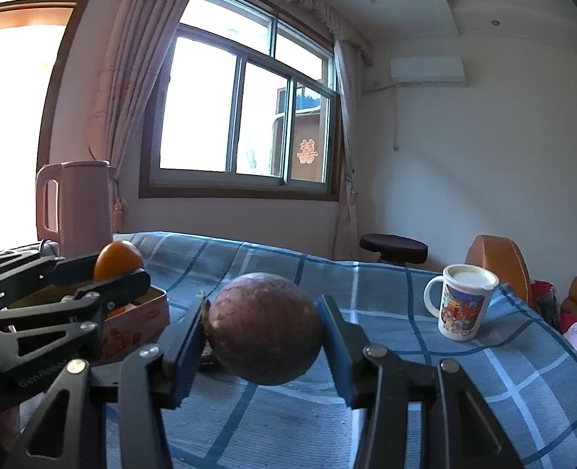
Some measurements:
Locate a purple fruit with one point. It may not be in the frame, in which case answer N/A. (264, 328)
